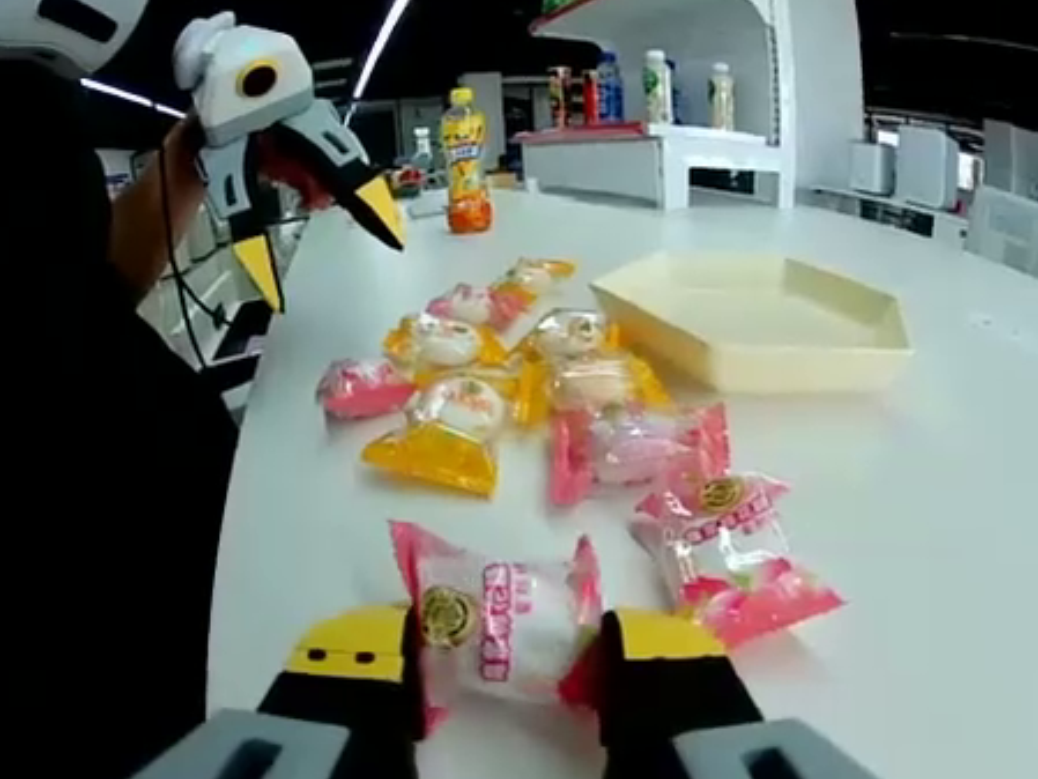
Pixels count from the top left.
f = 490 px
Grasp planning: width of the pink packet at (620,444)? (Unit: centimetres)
2.8 centimetres
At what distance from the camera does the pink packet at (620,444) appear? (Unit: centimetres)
16.2 centimetres
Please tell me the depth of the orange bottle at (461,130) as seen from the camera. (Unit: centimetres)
61.6 centimetres
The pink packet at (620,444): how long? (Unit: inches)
2.6 inches
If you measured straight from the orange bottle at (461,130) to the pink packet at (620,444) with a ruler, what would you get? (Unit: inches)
23.4 inches
